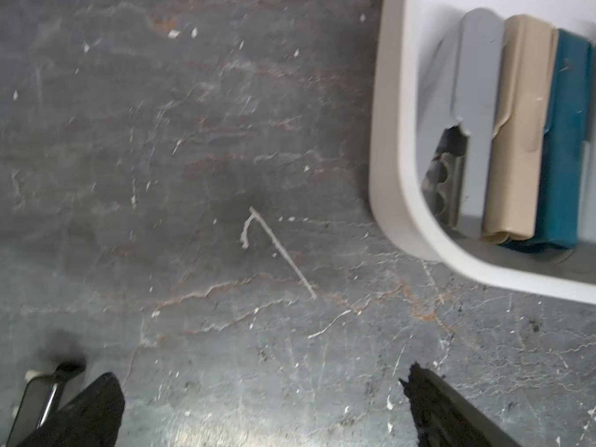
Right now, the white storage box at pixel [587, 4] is thirty-six centimetres from the gripper tips.
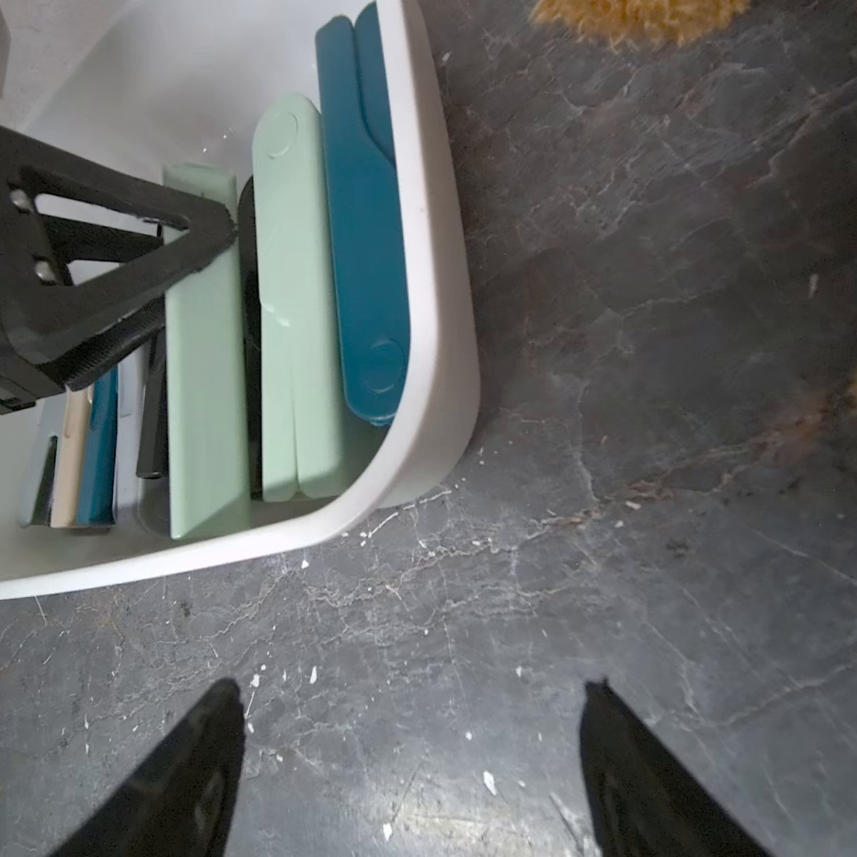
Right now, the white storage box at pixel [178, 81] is thirty centimetres from the gripper tips.
